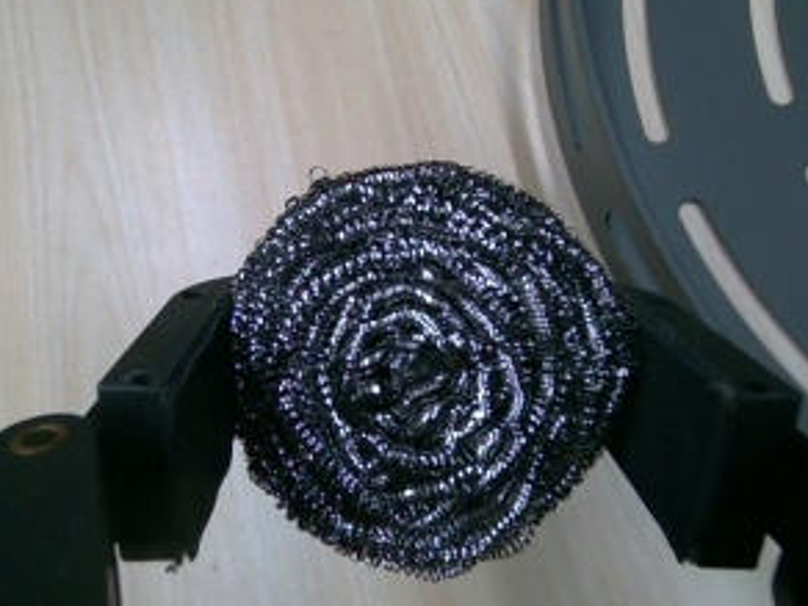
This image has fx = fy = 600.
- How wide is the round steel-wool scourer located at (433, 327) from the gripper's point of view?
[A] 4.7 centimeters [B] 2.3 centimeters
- A
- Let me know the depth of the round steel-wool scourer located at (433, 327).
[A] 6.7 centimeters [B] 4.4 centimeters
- A
